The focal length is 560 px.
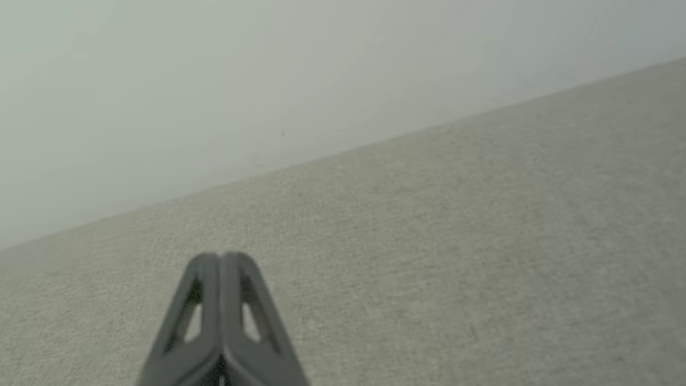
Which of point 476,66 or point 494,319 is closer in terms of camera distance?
point 494,319

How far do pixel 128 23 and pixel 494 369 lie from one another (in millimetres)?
485

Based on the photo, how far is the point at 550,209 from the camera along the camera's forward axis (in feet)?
1.038

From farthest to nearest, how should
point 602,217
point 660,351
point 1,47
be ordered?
point 1,47 → point 602,217 → point 660,351

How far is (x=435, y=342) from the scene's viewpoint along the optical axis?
0.249 m

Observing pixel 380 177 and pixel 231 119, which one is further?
pixel 231 119

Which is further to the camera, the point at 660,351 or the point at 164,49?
the point at 164,49

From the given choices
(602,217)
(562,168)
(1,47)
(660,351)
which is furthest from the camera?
(1,47)

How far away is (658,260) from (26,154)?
1.992 ft

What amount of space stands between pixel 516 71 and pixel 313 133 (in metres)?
0.208

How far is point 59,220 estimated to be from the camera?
2.110 ft

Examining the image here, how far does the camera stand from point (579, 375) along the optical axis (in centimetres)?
22.3

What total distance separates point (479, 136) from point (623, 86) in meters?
0.106

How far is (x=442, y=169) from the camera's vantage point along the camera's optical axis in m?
0.384

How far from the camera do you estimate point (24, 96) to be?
56.9 cm

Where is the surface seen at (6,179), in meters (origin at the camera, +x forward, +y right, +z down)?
(0.613, -0.408, -0.021)

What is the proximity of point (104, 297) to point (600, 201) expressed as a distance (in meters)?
0.291

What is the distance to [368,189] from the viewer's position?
0.382m

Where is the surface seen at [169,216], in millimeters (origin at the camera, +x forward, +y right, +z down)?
(431, -139, 17)

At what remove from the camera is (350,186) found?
15.44 inches

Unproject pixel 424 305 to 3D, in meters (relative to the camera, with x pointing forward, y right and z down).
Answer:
(0.270, 0.036, 0.052)

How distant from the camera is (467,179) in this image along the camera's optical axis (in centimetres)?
36.1

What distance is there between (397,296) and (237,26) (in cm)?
37.9
